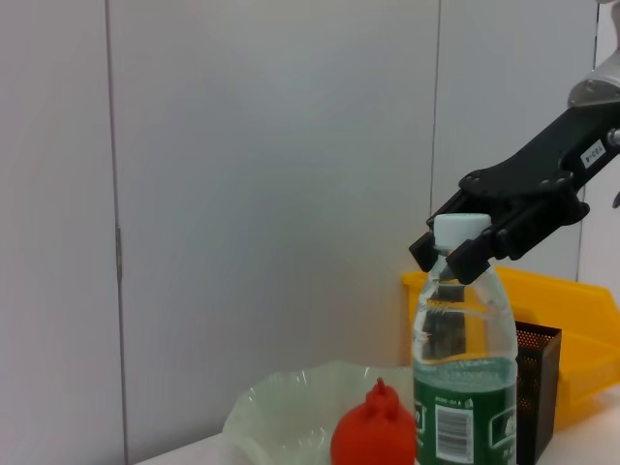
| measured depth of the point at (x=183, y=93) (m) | 0.53 |
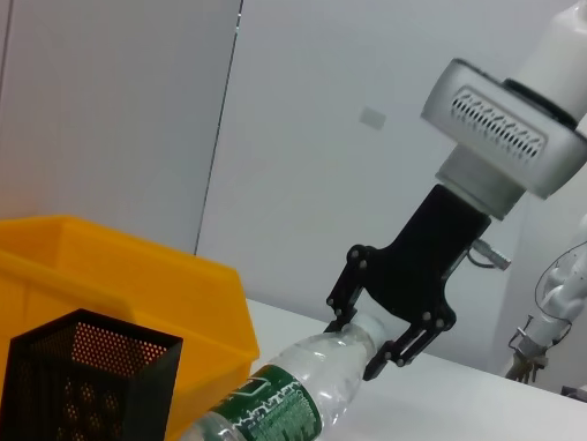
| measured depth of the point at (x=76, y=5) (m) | 0.61 |
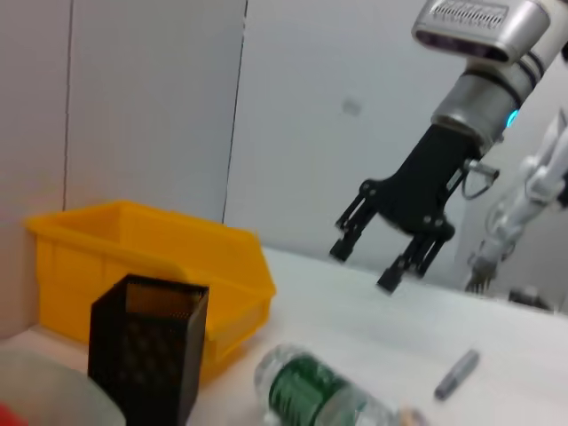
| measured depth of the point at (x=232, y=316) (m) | 0.51 |
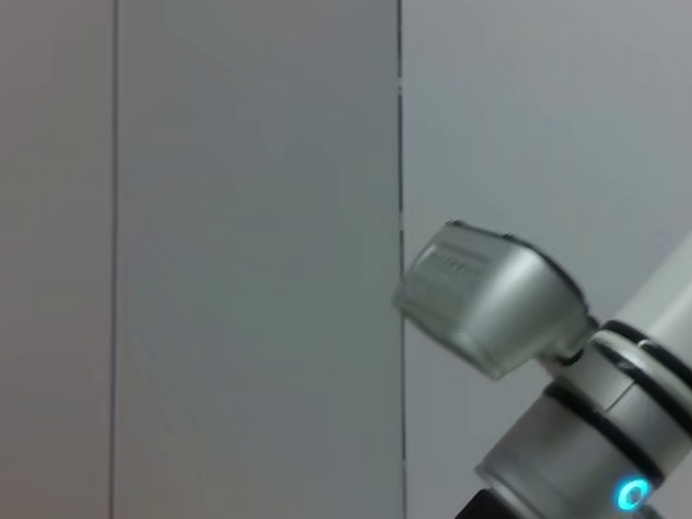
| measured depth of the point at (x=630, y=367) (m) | 0.41 |
